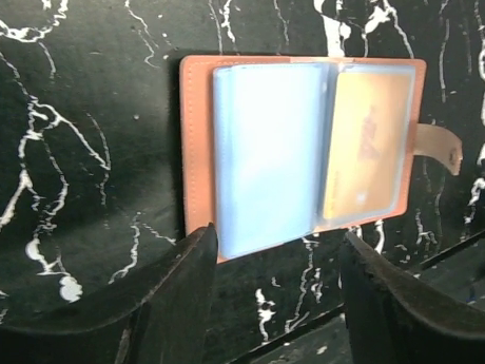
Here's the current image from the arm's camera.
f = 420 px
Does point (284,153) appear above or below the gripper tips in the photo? Point (284,153) appears above the gripper tips in the photo.
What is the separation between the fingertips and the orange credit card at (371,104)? That's about 12.2 centimeters.
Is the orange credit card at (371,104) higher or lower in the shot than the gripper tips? In the shot, the orange credit card at (371,104) appears higher than the gripper tips.
